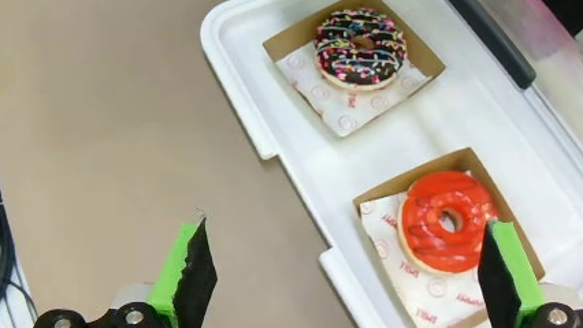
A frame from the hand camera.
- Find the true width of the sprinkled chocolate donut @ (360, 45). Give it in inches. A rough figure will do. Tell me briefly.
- The true width of the sprinkled chocolate donut @ (360, 45) is 4 in.
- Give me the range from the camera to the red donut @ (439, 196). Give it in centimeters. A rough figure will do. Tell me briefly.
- From the lens, the red donut @ (439, 196) is about 42 cm away.
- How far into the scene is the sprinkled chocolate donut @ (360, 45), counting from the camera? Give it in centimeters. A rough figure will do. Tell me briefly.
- From the lens, the sprinkled chocolate donut @ (360, 45) is about 49 cm away.
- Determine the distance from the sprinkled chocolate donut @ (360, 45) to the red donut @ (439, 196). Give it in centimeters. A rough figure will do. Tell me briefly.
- From the sprinkled chocolate donut @ (360, 45) to the red donut @ (439, 196) it is 17 cm.
